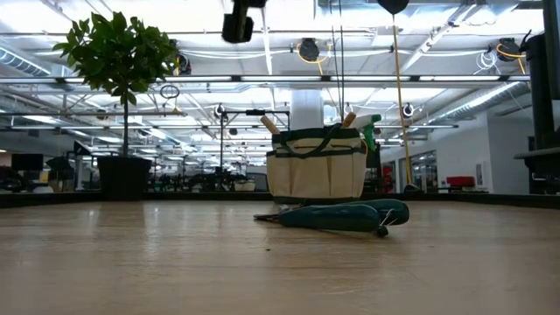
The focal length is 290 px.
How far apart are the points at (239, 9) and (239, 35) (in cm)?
3.2
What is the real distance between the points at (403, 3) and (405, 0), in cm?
0.6
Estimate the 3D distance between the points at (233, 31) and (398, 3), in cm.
19.7
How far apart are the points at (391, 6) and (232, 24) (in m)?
0.19
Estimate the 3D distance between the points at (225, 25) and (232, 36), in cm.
1.5
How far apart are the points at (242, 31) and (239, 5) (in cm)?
3.2
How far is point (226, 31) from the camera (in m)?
0.37
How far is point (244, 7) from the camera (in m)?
0.37
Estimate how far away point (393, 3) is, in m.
0.31
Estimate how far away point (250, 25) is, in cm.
41.0
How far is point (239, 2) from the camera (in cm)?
35.6
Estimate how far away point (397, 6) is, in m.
0.32
